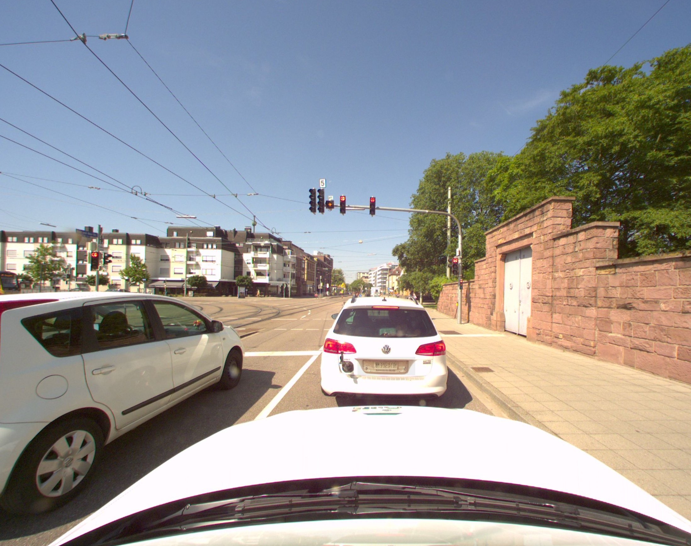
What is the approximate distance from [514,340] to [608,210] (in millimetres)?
7513

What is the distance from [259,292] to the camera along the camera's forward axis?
224 ft

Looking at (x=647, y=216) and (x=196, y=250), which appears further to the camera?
(x=196, y=250)

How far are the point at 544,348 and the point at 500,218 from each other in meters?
9.78

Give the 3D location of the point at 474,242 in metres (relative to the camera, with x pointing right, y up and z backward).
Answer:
(8.33, 1.92, -18.98)

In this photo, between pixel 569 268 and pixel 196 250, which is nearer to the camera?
pixel 569 268

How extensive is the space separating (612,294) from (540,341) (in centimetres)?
272

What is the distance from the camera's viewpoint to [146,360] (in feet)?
10.4

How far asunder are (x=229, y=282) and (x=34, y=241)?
123ft

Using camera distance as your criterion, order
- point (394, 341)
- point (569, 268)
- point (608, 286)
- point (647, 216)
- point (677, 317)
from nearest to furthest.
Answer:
point (394, 341) → point (677, 317) → point (608, 286) → point (569, 268) → point (647, 216)

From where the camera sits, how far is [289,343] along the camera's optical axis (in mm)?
8966

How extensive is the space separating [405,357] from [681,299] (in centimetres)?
443

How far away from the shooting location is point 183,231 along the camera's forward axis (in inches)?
2855

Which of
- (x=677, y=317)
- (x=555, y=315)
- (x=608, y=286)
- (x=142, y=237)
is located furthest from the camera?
(x=142, y=237)

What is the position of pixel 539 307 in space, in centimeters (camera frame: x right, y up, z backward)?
(540, -94, -792)

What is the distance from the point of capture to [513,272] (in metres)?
10.3

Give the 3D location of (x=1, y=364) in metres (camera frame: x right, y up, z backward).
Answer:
(-2.19, -0.59, -2.14)

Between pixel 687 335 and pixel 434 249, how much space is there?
23.6 m

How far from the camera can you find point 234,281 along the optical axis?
7042 cm

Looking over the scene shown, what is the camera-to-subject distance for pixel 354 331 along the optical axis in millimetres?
3748

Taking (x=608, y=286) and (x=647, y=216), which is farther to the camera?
(x=647, y=216)

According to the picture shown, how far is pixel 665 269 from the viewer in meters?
4.42

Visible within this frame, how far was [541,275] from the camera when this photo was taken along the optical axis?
7894 mm
